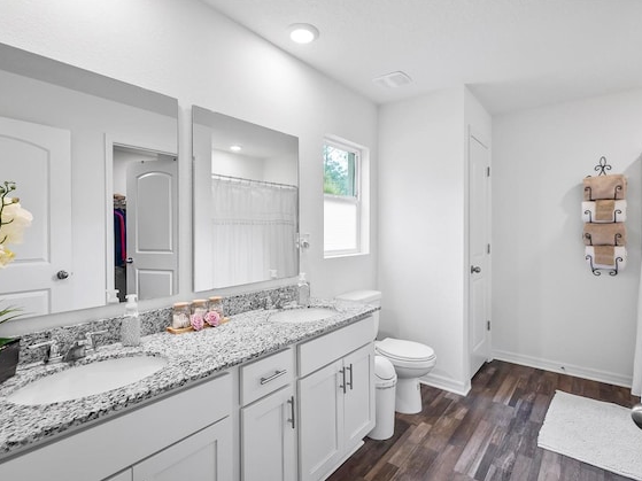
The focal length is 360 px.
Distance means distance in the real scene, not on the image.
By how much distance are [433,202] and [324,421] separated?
1.98 meters

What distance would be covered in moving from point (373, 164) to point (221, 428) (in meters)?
2.58

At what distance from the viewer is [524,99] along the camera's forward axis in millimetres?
3160

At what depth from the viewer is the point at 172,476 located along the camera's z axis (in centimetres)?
112

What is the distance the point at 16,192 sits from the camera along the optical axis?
1.25 metres

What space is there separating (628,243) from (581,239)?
1.06 feet

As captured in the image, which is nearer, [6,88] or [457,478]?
[6,88]

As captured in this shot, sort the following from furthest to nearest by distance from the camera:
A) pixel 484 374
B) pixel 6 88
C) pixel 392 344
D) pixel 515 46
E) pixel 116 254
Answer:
pixel 484 374 → pixel 392 344 → pixel 515 46 → pixel 116 254 → pixel 6 88

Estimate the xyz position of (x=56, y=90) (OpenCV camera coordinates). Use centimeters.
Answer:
(-100, -57, 136)

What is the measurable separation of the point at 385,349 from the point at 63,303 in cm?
197

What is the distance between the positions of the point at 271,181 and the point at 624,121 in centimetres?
302

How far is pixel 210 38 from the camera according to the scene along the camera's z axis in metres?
1.90

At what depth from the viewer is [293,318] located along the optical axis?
2141mm

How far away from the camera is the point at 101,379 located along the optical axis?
1288 millimetres

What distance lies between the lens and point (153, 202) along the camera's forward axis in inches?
65.7

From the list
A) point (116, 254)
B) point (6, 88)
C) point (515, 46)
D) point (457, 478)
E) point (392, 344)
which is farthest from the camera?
point (392, 344)

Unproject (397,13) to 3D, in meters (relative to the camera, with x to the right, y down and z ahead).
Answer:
(0.42, -1.24, 1.94)

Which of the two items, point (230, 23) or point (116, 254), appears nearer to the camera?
point (116, 254)

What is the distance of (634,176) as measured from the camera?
115 inches

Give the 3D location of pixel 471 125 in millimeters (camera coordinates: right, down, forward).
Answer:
(1271, -968, 2984)

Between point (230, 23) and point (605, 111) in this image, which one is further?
point (605, 111)

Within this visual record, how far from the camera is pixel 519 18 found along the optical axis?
1971mm

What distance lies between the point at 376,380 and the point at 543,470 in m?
1.01
